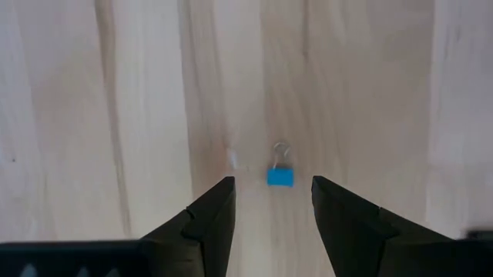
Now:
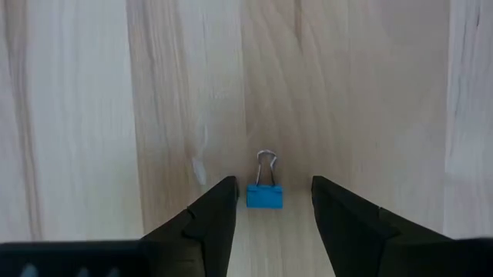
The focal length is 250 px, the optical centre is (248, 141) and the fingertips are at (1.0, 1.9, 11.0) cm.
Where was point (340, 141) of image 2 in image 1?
[339, 135]
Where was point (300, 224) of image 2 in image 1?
[307, 198]
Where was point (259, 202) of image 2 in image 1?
[276, 181]
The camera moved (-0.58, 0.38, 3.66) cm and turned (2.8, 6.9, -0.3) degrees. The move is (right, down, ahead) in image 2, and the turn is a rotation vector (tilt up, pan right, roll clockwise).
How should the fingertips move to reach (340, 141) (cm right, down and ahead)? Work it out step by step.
Match in image 1: (339, 135)
Lens distortion: small
Without the rotation = (339, 135) rotated by (-2.8, -6.9, 0.3) degrees = (306, 148)
Parallax in x = 306 - 340 = -34 px
Pixels from centre = 306 - 248 = 58 px
Depth = (focal length · move right - pixels from centre · move ahead) / parallax = (250 · (-0.58) - 58 · 3.66) / (-34) = (-145 - 212.28) / (-34) = -357.28 / (-34) = 10.5 cm
Right of the camera = (x - centre x) · depth / focal length = (340 - 248) · 10.5 / 250 = 3.9 cm
Down from the camera = (y - centre y) · depth / focal length = (141 - 141) · 10.5 / 250 = 0.0 cm
Offset = (right, down, depth) - fingertips = (3.9, 0.0, 10.5) - (1.0, 1.9, 11.0) = (2.9, -1.9, -0.5) cm
Is that point where the fingertips would close? no
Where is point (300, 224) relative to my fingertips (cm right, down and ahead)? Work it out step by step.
Match in image 1: (307, 198)
Lens distortion: small
Without the rotation = (307, 198) rotated by (-2.8, -6.9, 0.3) degrees = (276, 210)
Parallax in x = 276 - 300 = -24 px
Pixels from centre = 276 - 248 = 28 px
Depth = (focal length · move right - pixels from centre · move ahead) / parallax = (250 · (-0.58) - 28 · 3.66) / (-24) = (-145 - 102.48) / (-24) = -247.48 / (-24) = 10.3 cm
Right of the camera = (x - centre x) · depth / focal length = (300 - 248) · 10.3 / 250 = 2.1 cm
Down from the camera = (y - centre y) · depth / focal length = (224 - 141) · 10.3 / 250 = 3.4 cm
Offset = (right, down, depth) - fingertips = (2.1, 3.4, 10.3) - (1.0, 1.9, 11.0) = (1.1, 1.5, -0.7) cm
Is that point where the fingertips would close? maybe
